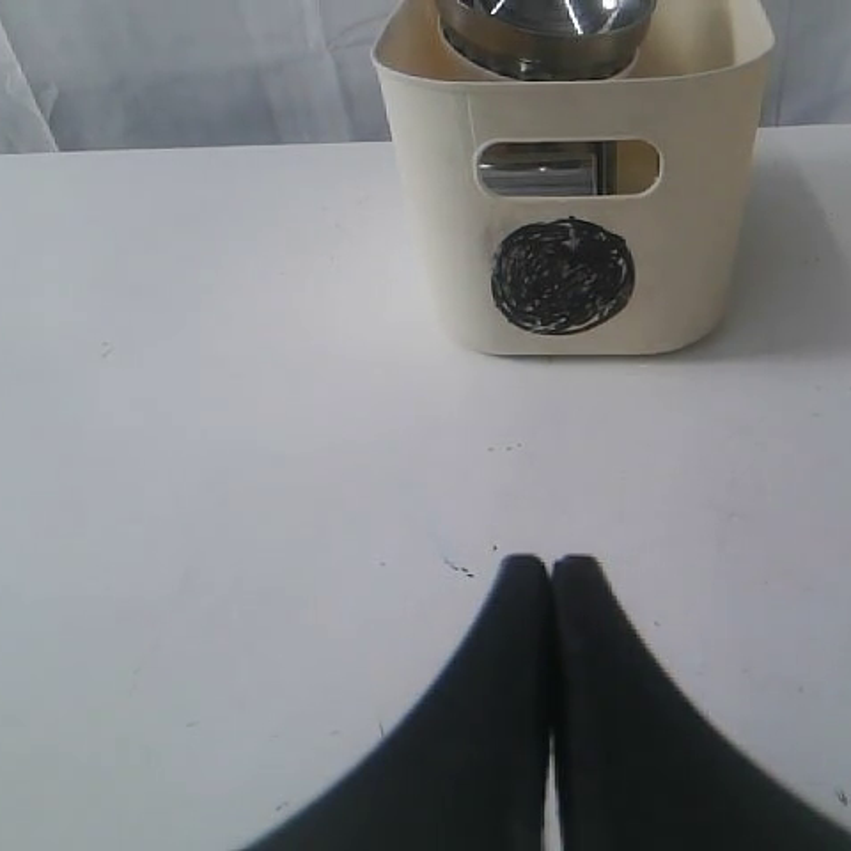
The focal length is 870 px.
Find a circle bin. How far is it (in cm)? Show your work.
Location: (608, 261)
Edges: (401, 178), (749, 178)
Size in the image = 749 - 401 = 348 px
True size ~ 15.7 cm
Distance = focal length * true size / size in the image = 870 * 15.7 / 348 = 39.2 cm
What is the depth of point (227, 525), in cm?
35.4
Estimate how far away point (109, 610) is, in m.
0.319
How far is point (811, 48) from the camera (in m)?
0.708
